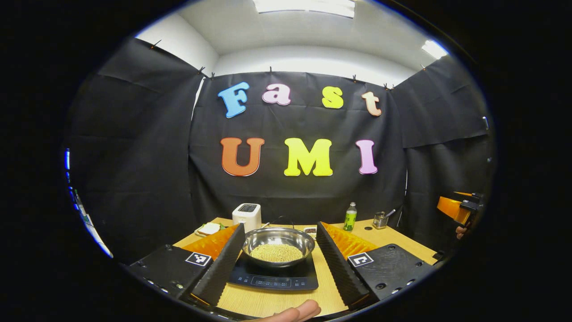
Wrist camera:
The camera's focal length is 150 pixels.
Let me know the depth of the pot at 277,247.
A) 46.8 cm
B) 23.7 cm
A

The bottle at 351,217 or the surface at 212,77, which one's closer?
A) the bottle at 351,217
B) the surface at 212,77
A

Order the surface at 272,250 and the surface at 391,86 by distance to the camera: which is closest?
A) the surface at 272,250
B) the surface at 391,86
A

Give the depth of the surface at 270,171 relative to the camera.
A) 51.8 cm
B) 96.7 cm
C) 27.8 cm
B

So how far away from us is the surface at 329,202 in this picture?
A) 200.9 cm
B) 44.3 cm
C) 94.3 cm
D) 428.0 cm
C

